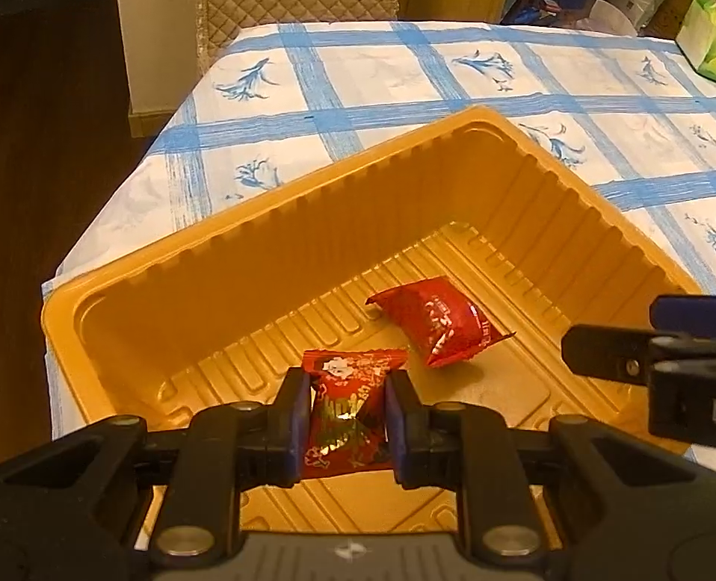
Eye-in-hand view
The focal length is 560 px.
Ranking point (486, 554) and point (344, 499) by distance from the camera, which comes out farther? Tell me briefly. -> point (344, 499)
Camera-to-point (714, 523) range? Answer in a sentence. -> The camera is 58 mm from point (714, 523).
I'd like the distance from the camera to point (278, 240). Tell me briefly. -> Maybe 263 mm.
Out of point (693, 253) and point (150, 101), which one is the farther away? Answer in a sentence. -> Point (150, 101) lies farther out.
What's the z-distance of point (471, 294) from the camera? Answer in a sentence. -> That's 318 mm.
